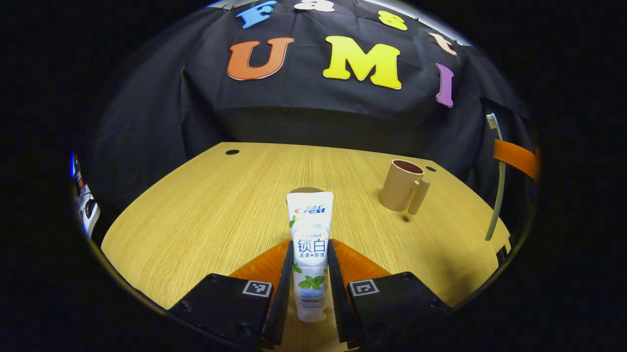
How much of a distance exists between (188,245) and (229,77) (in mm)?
679

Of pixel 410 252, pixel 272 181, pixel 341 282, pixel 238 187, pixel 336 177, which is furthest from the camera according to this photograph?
pixel 336 177

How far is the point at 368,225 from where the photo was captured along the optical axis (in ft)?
0.83

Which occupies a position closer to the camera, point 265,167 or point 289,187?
point 289,187

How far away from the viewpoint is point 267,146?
597mm

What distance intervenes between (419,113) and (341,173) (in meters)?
0.55

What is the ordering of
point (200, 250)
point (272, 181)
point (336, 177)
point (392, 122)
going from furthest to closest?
point (392, 122)
point (336, 177)
point (272, 181)
point (200, 250)

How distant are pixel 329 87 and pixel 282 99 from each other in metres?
0.19

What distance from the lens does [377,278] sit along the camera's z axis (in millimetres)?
66

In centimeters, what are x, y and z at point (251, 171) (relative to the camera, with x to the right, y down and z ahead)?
(-16.0, -2.2, 39.2)

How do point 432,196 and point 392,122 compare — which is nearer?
point 432,196

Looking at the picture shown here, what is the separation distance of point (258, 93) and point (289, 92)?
4.97 inches

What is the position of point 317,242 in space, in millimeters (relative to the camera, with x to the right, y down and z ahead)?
(5, 61, 123)

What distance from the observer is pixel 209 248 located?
0.17 meters

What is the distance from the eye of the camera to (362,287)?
2.37 inches

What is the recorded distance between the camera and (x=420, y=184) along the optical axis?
0.22 m

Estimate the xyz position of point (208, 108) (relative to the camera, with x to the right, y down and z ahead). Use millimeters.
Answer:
(-444, -345, 499)

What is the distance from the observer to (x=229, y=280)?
0.203 ft

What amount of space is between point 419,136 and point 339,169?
515 mm

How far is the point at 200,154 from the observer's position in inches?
18.67

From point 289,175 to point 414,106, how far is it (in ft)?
2.16

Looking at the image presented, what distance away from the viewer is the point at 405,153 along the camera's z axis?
0.66 m
